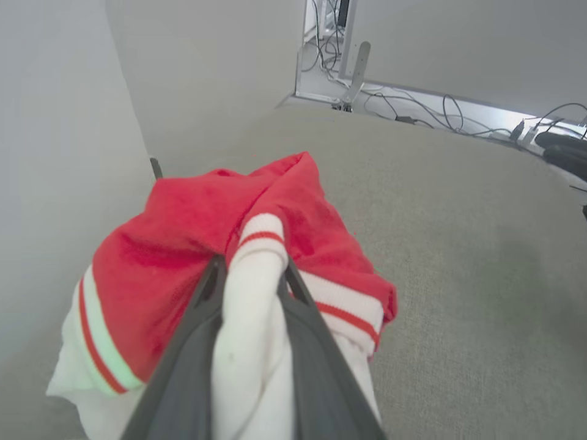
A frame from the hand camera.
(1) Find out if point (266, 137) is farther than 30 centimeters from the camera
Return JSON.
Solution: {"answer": true}
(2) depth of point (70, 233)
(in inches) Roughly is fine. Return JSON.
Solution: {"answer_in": 16}
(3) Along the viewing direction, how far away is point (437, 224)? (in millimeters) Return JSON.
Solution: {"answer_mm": 388}
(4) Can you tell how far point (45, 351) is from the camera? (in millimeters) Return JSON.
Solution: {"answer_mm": 220}
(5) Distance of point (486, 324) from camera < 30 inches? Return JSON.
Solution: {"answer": true}
